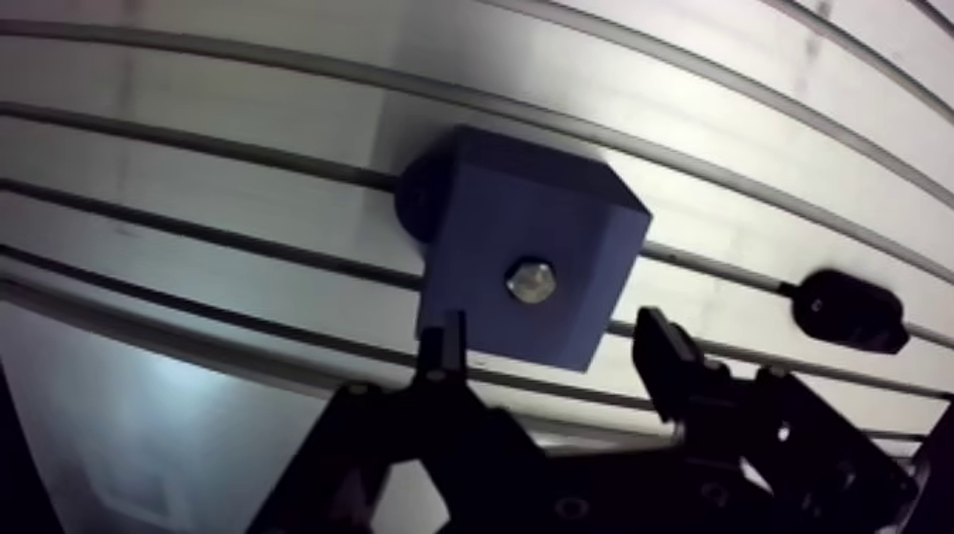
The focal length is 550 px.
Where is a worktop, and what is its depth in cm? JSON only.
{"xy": [199, 178], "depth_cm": 25.9}
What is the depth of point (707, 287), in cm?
28.6
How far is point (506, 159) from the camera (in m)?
0.207
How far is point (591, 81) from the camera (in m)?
0.237
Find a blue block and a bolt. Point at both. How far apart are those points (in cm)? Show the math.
Blue block: at (490, 213), depth ≈ 19.4 cm
Bolt: at (530, 280), depth ≈ 20.3 cm
Difference in the image plane ≈ 2.8 cm
Depth difference = 20.3 - 19.4 = 0.9 cm
Distance = √(difference in the image plane² + depth difference²) = √(2.8² + 0.9²) = 2.9 cm
